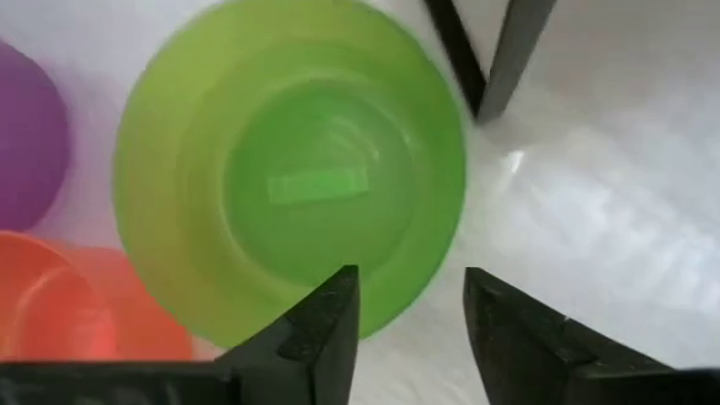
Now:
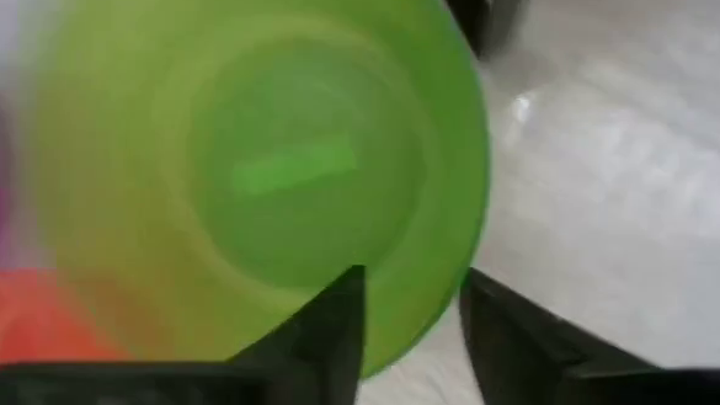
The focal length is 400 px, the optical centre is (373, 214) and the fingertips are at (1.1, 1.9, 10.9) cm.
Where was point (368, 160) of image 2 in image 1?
[375, 187]
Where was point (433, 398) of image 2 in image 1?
[412, 398]
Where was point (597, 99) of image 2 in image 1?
[576, 164]
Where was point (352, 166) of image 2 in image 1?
[362, 190]
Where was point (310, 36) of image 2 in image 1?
[337, 83]
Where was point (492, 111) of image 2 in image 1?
[480, 161]
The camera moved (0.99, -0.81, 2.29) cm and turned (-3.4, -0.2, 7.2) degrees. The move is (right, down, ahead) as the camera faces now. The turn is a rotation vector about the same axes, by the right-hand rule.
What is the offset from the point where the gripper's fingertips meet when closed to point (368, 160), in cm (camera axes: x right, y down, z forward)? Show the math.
In image 1: (375, 187)
Lens distortion: small
Without the rotation = (375, 187) rotated by (3.4, 0.2, -7.2) degrees = (371, 163)
Parallax in x = 371 - 368 = 3 px, too small to triangulate
Depth by eye: about 14.8 cm
Right of the camera = (x - centre x) * depth / focal length = (368 - 373) * 14.8 / 400 = -0.2 cm
Down from the camera = (y - centre y) * depth / focal length = (160 - 214) * 14.8 / 400 = -2.0 cm
Offset = (right, down, depth) - fingertips = (-0.2, -2.0, 14.8) - (1.1, 1.9, 10.9) = (-1.3, -3.9, 3.9) cm
Between the fingers? no
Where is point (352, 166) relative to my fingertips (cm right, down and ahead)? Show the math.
In image 1: (362, 190)
Lens distortion: small
Without the rotation = (362, 190) rotated by (3.4, 0.2, -7.2) degrees = (359, 168)
Parallax in x = 359 - 352 = 7 px, too small to triangulate
Depth by eye: about 15.0 cm
Right of the camera = (x - centre x) * depth / focal length = (352 - 373) * 15.0 / 400 = -0.8 cm
Down from the camera = (y - centre y) * depth / focal length = (166 - 214) * 15.0 / 400 = -1.8 cm
Offset = (right, down, depth) - fingertips = (-0.8, -1.8, 15.0) - (1.1, 1.9, 10.9) = (-1.9, -3.7, 4.1) cm
Between the fingers? no
